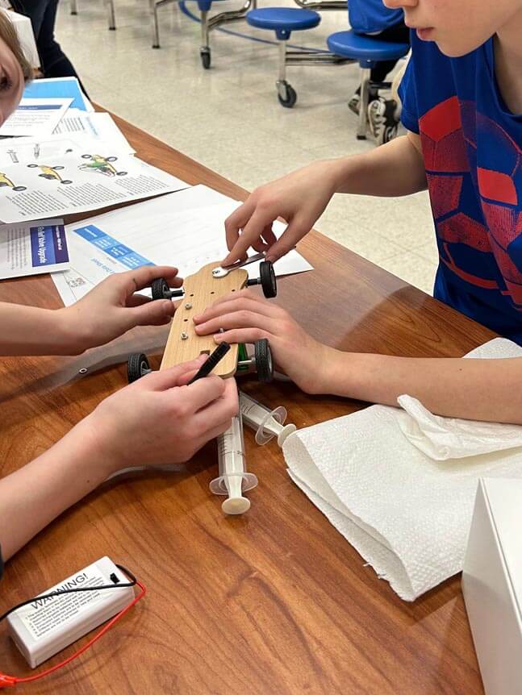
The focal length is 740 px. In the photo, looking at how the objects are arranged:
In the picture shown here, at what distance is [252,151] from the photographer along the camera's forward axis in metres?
3.25

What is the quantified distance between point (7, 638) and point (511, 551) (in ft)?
1.20

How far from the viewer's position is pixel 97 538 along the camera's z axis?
65 centimetres

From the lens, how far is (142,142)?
1435 mm

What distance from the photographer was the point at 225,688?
21.1 inches

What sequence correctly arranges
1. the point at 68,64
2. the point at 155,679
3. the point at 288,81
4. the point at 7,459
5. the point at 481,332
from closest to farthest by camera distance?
the point at 155,679 < the point at 7,459 < the point at 481,332 < the point at 68,64 < the point at 288,81

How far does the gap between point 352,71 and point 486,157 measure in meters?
3.75

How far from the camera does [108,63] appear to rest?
14.3 ft

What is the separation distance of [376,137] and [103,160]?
7.57 ft

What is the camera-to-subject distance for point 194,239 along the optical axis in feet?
3.57

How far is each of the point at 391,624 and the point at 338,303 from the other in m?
0.47

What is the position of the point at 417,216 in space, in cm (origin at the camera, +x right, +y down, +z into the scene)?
(58, -49, 270)

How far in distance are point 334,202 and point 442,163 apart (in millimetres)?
1773

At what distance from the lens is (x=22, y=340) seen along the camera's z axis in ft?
2.77

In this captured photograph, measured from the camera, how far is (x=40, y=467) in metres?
0.65

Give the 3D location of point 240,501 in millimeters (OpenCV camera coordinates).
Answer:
(-18, 131, 652)

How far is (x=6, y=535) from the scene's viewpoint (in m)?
0.61

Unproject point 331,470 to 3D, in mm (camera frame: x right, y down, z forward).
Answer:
(63, 109, 670)

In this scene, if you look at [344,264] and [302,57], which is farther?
[302,57]

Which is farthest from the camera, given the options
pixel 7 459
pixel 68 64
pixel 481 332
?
pixel 68 64

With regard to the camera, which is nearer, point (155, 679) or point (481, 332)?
point (155, 679)

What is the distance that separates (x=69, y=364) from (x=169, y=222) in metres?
0.35

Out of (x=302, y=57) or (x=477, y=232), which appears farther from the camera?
(x=302, y=57)
